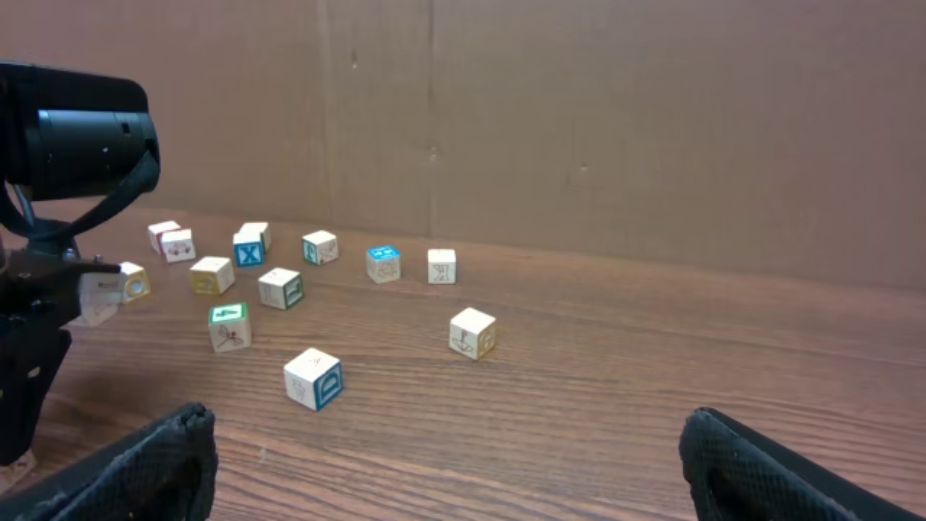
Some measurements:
If this photo were flipped top to bottom, which half would the block @ (x=313, y=375) appear in, left or right? Answer in JSON.
Answer:
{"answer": "left"}
Which way should the camera pan to bring the block @ (x=313, y=375) to the middle of the frame: right or left? Answer in JSON.
Answer:
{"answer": "left"}
